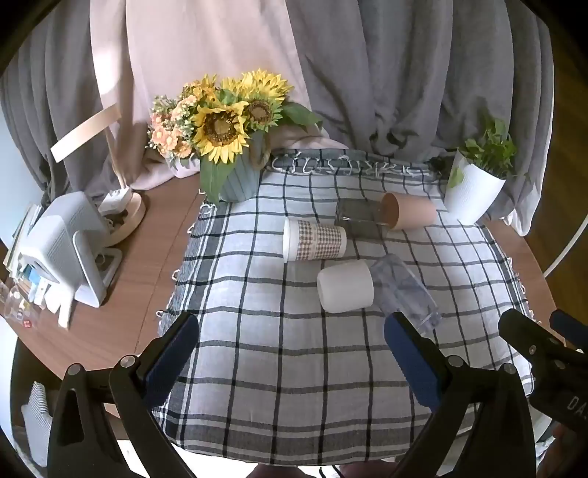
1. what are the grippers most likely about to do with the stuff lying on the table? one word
sorting
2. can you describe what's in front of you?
there's a wooden table with a checked cloth on it and several cups lying on their sides. a vase of sunflowers and a potted plant stand toward the back, with a lamp and a white appliance on the left. curtains hang behind it all, and black robot grippers reach in from the bottom corners.
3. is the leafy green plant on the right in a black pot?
no, the pot is white
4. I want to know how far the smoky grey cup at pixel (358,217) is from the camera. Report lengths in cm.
43.8 cm
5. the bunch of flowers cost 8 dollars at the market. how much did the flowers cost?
8 dollars
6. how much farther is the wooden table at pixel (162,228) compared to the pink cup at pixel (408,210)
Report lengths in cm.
7.2 cm
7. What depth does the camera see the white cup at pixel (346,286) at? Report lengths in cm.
27.5 cm
